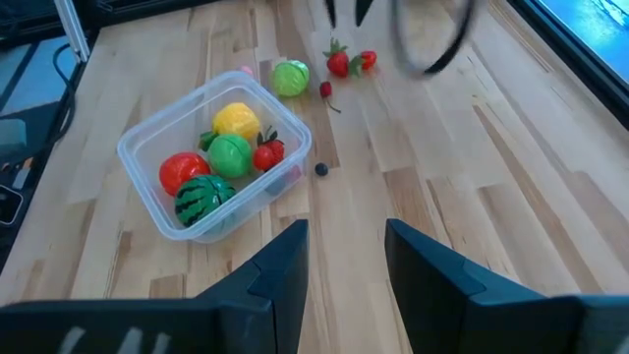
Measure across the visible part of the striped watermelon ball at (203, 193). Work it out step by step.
Actual size ~ 6.1 cm
Endpoints: (175, 213), (224, 179)
Size in the image = sqrt((224 - 175)**2 + (213 - 179)**2) = 60 px
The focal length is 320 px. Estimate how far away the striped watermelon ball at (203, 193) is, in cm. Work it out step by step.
Distance from the camera = focal length * actual size / size in the image = 320 * 6.1 / 60 = 32.5 cm
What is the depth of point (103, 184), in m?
0.42
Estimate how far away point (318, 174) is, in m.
0.38
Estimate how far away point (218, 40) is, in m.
0.57
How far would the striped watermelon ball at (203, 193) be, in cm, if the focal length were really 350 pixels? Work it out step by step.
Distance from the camera = focal length * actual size / size in the image = 350 * 6.1 / 60 = 35.6 cm
